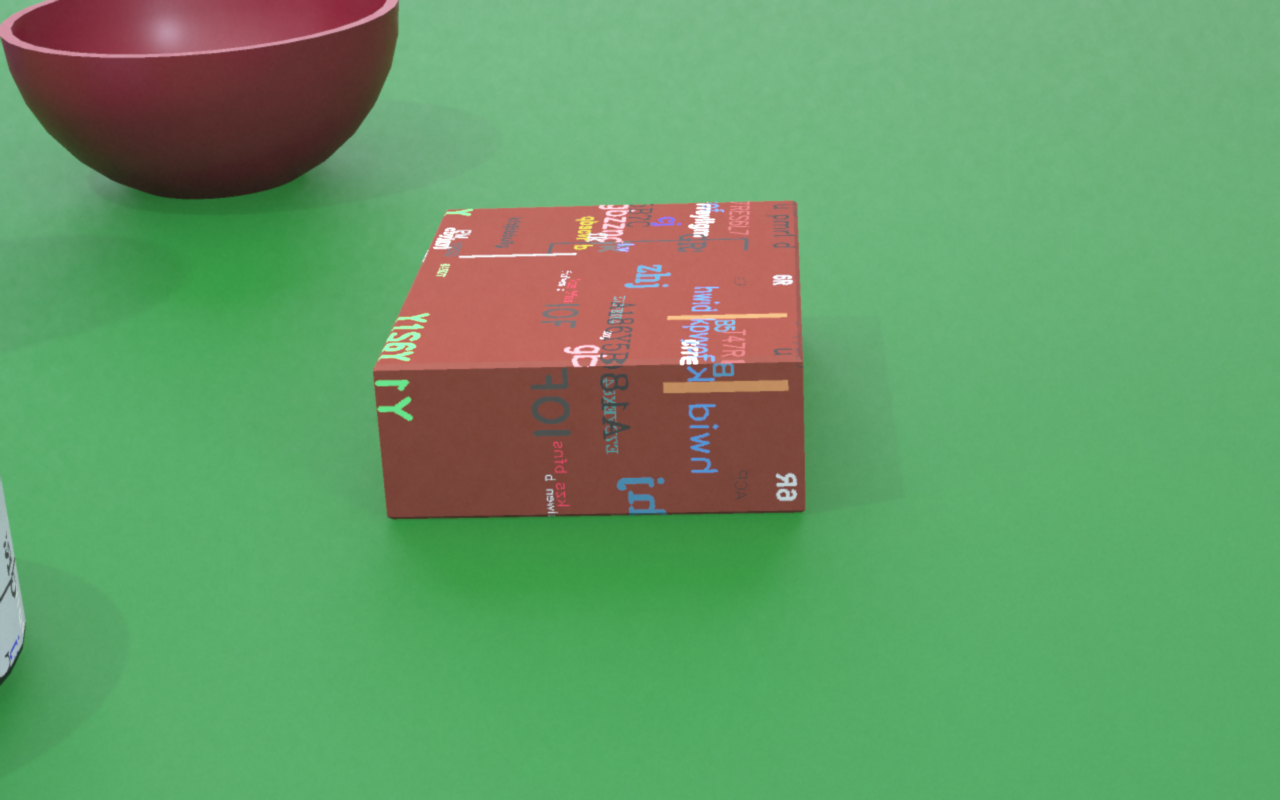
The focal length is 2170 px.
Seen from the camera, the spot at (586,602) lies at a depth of 33.9 centimetres.
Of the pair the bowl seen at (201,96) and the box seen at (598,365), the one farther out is the bowl.
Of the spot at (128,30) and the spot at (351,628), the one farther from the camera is the spot at (128,30).
